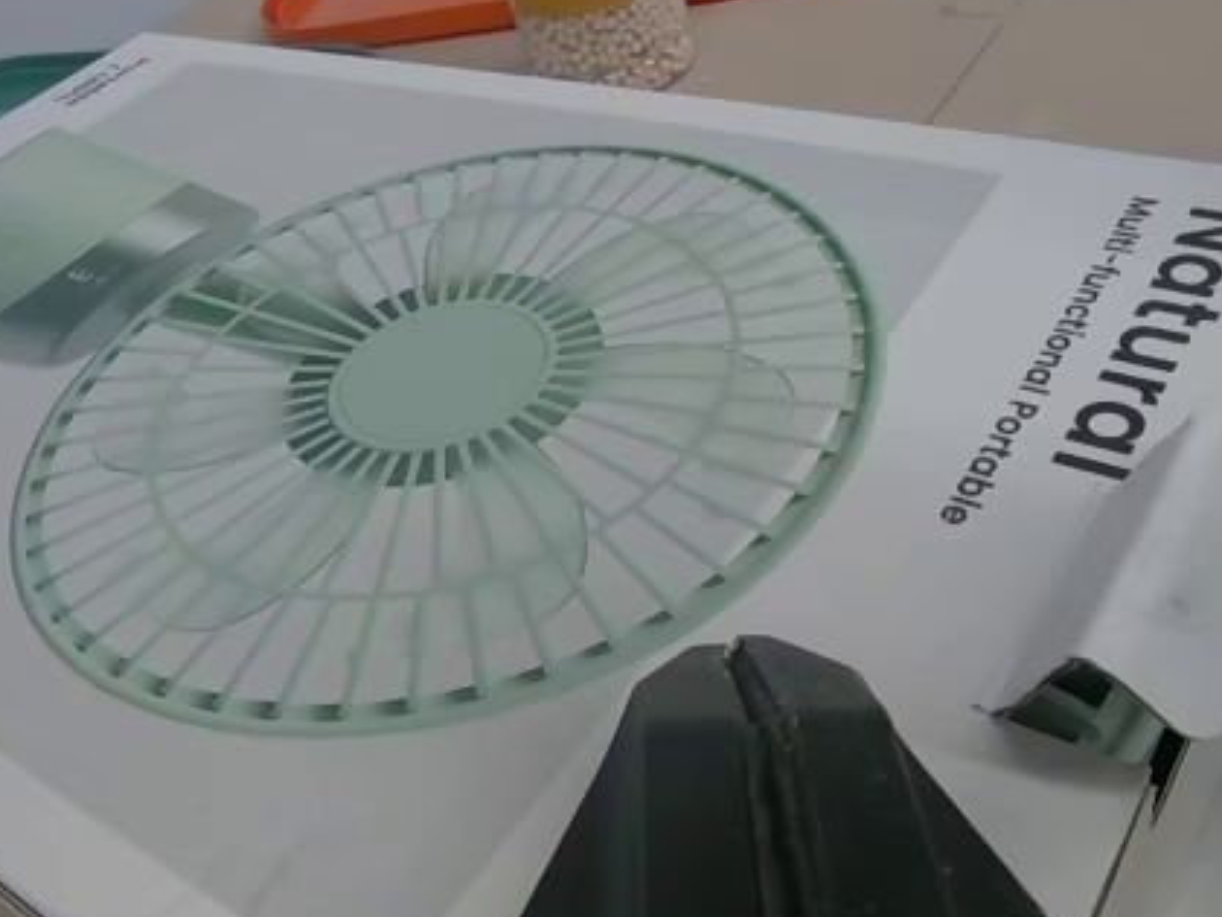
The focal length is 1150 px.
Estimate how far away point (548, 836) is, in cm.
10.1
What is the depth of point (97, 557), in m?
0.129
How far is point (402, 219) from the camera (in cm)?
16.0
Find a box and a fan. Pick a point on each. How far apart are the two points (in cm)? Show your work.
Box: pixel (254, 452), depth ~ 13.7 cm
Fan: pixel (449, 449), depth ~ 12.8 cm
Difference across the image ~ 2.6 cm
Depth difference = 13.7 - 12.8 = 0.9 cm
Total distance = sqrt(difference across the image**2 + depth difference**2) = sqrt(2.6**2 + 0.9**2) = 2.8 cm
